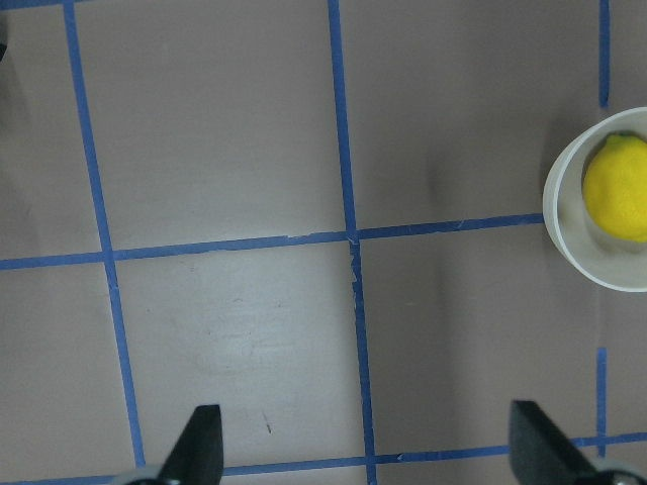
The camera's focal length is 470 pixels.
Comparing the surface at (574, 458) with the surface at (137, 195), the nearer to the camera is the surface at (574, 458).
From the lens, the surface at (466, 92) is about 0.431 meters away.
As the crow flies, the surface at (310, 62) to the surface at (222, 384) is 0.327 meters.
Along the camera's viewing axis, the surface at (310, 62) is 0.428 meters out.
